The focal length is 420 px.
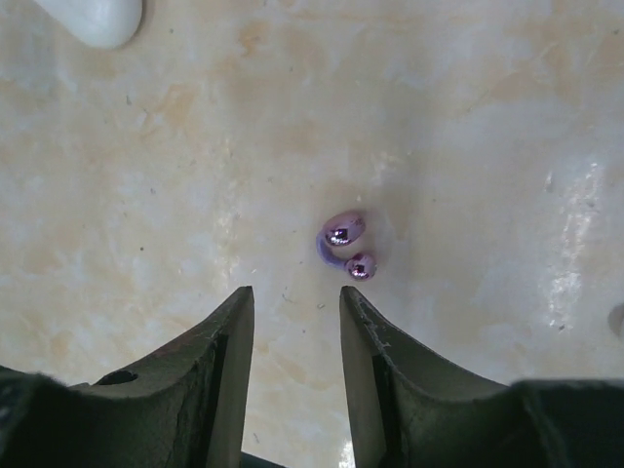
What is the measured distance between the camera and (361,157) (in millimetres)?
178

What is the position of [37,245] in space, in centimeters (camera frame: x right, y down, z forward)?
(-16.3, 0.7, 24.7)

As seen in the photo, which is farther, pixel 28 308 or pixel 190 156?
pixel 28 308

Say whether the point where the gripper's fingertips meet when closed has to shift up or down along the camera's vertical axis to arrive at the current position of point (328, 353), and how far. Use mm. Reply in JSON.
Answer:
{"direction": "down", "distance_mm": 35}

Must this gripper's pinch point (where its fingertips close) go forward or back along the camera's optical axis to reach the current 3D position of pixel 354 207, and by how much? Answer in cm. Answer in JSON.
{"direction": "forward", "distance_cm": 3.5}

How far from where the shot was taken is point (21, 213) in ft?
0.81

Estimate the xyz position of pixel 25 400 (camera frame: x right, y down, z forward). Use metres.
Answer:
(-0.022, 0.013, 0.032)

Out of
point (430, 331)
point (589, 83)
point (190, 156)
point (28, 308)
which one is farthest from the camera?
point (28, 308)

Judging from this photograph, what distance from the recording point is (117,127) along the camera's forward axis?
8.43 inches

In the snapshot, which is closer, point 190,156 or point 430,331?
point 430,331

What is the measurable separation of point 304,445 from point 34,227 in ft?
0.65

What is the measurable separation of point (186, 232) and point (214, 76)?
7.6cm

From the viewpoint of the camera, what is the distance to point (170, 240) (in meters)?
0.22

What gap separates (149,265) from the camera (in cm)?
22.4

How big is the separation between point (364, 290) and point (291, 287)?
0.04 metres

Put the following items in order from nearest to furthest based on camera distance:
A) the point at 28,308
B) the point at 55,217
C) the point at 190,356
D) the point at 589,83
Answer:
the point at 190,356
the point at 589,83
the point at 55,217
the point at 28,308

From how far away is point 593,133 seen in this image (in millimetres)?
151

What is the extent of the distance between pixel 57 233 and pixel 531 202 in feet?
0.80

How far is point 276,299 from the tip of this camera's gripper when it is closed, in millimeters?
57

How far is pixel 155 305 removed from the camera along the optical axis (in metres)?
0.23

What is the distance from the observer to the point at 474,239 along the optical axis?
170 millimetres

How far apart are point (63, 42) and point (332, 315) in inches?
7.69

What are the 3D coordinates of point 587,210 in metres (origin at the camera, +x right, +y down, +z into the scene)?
(0.102, -0.009, 0.156)

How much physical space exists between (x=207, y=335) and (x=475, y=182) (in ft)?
0.40

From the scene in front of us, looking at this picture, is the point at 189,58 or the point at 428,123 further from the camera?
the point at 189,58

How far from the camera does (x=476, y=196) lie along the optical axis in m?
0.17

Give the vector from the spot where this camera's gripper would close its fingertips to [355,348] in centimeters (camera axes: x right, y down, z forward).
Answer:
(1.6, 0.7, -4.3)
